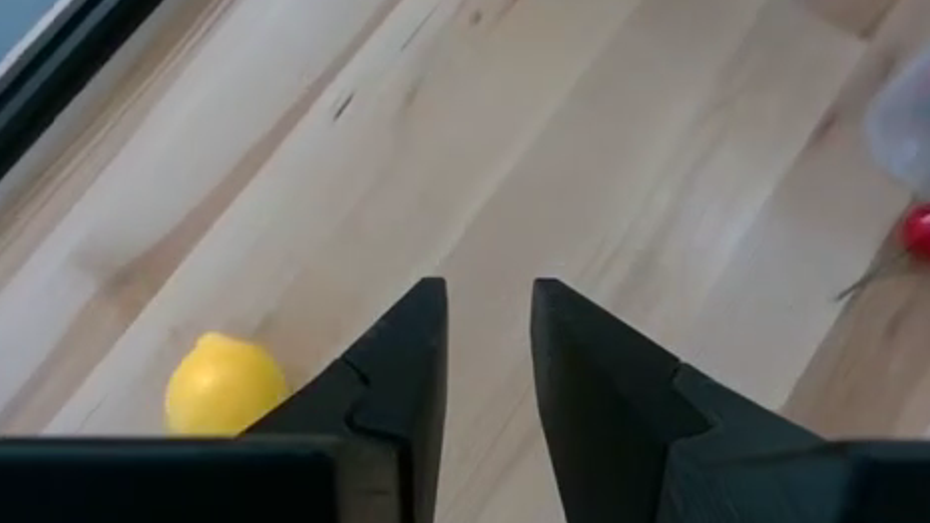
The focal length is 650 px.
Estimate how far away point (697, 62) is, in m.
0.27
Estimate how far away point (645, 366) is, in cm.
7.4
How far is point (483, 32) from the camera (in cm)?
28.4
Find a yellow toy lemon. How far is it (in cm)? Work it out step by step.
Position in the image: (226, 390)
Edge pixels: (170, 383), (288, 387)
Apparent size = √((288 - 170)² + (387 - 383)²) = 118 px
Physical size ≈ 4.2 cm
Distance = focal length × physical size / apparent size = 650 × 4.2 / 118 = 23.1 cm
